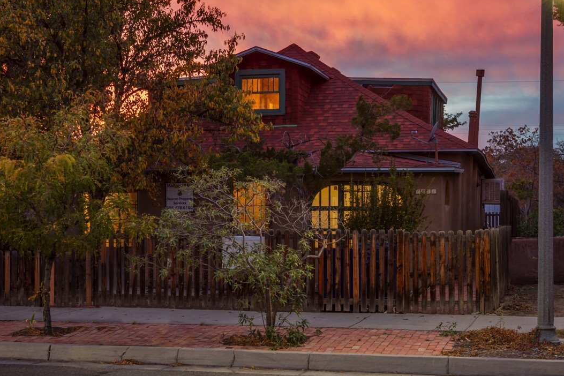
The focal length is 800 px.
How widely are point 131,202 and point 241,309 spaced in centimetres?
265

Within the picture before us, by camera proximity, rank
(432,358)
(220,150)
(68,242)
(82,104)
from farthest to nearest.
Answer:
(220,150) → (82,104) → (68,242) → (432,358)

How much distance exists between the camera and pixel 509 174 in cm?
5317

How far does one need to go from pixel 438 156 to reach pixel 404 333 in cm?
1050

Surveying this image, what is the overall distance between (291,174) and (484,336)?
630 centimetres

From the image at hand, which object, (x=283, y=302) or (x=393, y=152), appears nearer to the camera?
(x=283, y=302)

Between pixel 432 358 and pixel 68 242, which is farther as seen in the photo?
pixel 68 242

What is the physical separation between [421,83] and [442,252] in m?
15.1

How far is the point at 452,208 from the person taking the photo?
21444 millimetres

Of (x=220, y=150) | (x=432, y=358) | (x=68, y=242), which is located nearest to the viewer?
(x=432, y=358)

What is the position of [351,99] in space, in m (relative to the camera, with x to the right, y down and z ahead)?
(2.11, -2.69, 24.32)

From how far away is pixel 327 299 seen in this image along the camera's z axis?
13988 mm

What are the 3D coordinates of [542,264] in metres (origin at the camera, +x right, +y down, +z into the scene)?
(3.31, 0.97, 10.27)

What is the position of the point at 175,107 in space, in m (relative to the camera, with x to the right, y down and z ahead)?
(-2.40, -1.82, 17.97)

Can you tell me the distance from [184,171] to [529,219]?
63.4 ft

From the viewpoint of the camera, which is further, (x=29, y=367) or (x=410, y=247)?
(x=410, y=247)

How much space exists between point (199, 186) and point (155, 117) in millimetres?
6780

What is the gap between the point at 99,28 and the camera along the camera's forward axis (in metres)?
18.2

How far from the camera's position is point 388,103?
17033mm

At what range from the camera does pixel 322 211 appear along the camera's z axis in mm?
21474

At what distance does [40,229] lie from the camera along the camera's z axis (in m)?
11.8

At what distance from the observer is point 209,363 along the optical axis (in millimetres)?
10149

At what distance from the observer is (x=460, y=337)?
10.9 m
